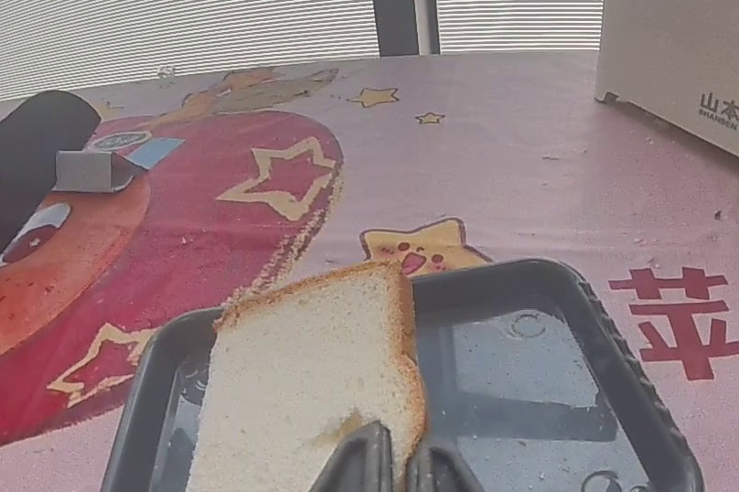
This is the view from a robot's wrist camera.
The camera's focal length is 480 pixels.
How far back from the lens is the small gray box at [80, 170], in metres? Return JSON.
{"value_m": 0.277}
